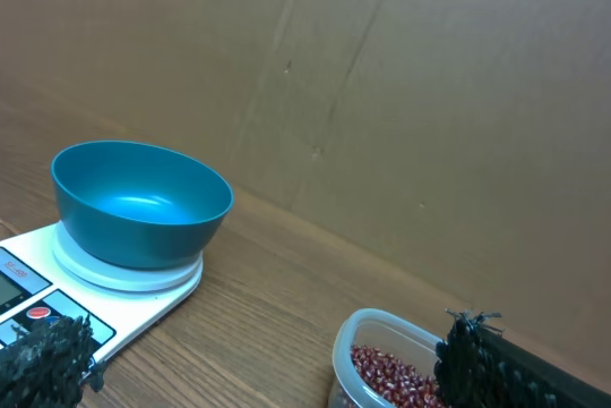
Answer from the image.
(1) Does reaching the bowl at [146, 200] mean moving the hand left or right?
Solution: Left.
(2) Does reaching the white scale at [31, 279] mean moving the hand left or right?
Solution: Left.
(3) What is the forward (approach-axis) distance from the jaw tips to the bowl at [146, 200] in centimetres?
Solution: Approx. 31.1 centimeters.
(4) Please estimate how far the white scale lies ahead of the gripper tips along its pointing axis. (in centimetres)
Solution: Approx. 17.4 centimeters.
